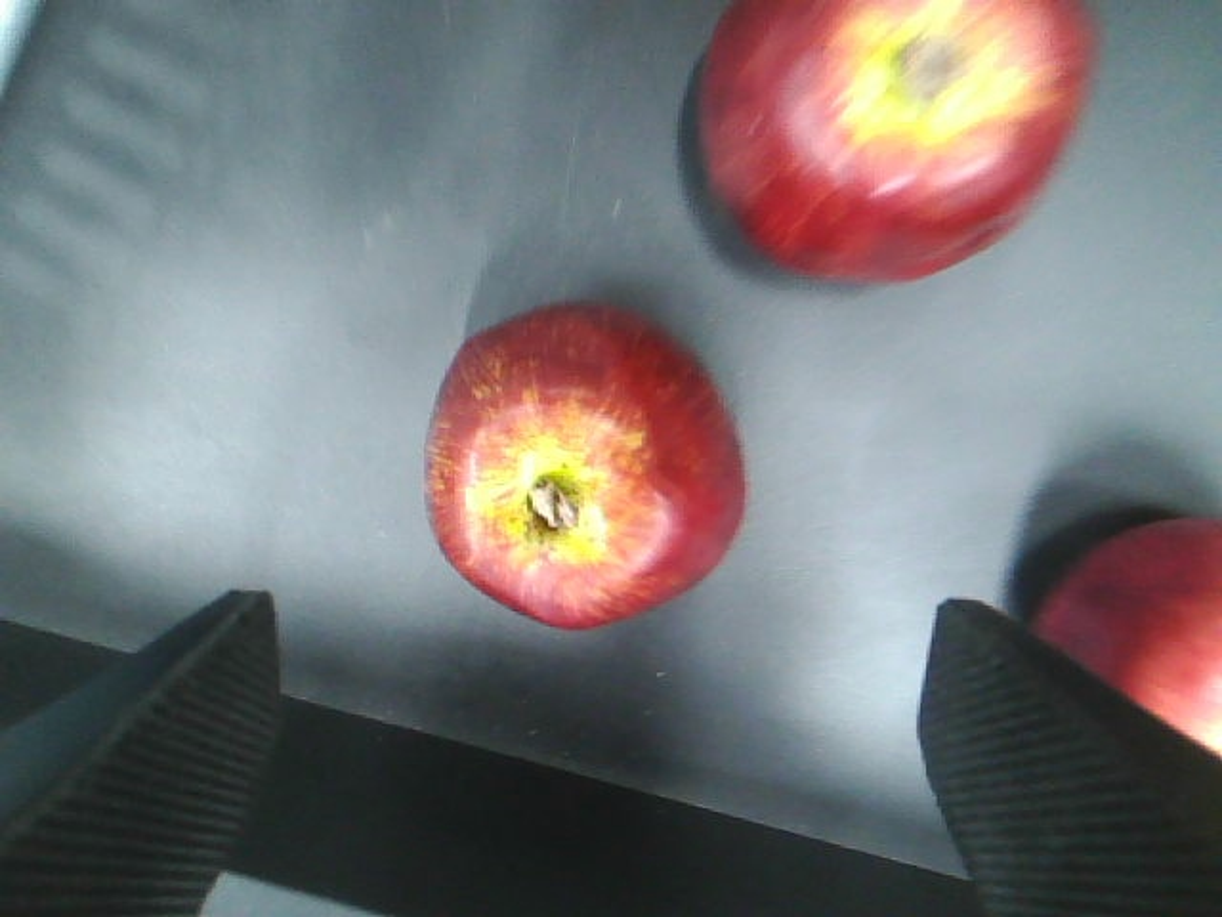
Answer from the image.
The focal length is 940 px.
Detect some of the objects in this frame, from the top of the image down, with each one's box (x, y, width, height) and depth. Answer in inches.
- red apple: [699, 0, 395, 281]; 6.6 in
- red apple: [428, 304, 317, 325]; 7.0 in
- red apple: [1033, 518, 189, 237]; 8.3 in

